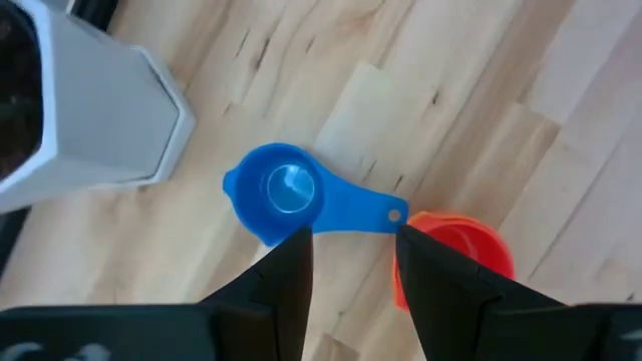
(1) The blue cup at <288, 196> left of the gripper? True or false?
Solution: True.
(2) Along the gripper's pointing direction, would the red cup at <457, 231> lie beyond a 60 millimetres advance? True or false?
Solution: True.
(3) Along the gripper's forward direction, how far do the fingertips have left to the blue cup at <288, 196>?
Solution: Roughly 171 millimetres.
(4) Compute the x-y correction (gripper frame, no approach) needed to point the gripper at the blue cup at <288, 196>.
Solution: Left by 42 millimetres, then down by 54 millimetres.
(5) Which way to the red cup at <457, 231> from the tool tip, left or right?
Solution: Right.
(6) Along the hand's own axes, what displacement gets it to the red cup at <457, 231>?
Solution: Right by 90 millimetres, then down by 61 millimetres, then forward by 119 millimetres.
